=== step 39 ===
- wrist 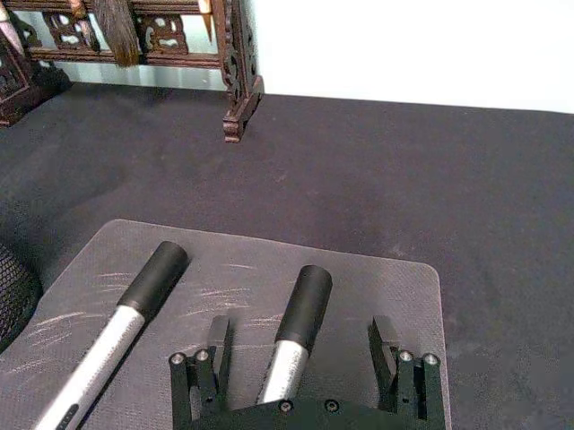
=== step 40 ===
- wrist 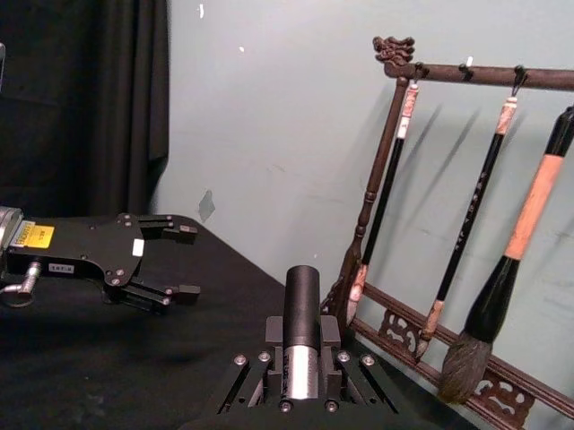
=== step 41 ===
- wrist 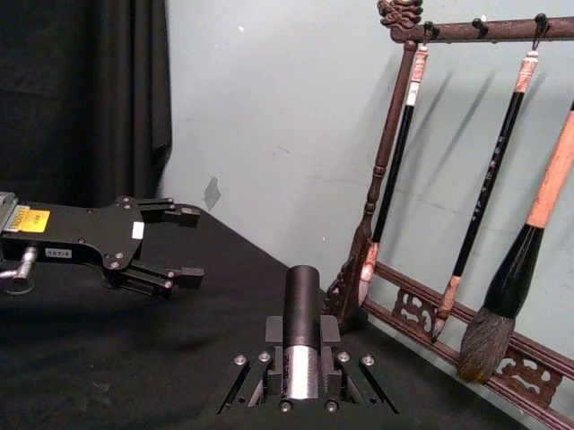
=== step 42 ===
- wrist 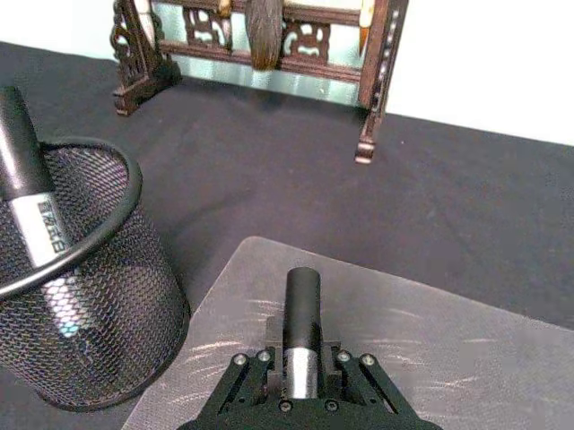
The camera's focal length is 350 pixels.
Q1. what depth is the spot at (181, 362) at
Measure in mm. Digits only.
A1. 182

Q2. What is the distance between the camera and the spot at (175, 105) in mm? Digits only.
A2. 382

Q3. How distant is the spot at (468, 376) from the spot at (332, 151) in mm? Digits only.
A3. 205

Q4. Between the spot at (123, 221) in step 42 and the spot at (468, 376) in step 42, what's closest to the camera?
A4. spot at (123, 221) in step 42

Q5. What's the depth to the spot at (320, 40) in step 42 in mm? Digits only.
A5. 301

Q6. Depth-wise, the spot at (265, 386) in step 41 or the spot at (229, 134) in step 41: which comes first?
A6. spot at (265, 386) in step 41

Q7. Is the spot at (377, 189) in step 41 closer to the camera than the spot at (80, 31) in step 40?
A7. Yes.

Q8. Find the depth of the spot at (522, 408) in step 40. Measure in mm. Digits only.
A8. 288

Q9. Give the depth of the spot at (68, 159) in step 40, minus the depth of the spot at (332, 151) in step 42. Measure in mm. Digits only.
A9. 531

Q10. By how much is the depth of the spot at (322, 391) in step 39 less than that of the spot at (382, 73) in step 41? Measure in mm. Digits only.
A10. 257

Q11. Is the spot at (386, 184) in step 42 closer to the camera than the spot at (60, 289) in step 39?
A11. No.

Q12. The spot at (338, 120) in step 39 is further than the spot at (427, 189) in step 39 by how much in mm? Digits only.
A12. 78

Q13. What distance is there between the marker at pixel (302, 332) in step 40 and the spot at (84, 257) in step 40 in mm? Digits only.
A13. 223

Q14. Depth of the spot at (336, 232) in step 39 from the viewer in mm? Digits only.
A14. 239

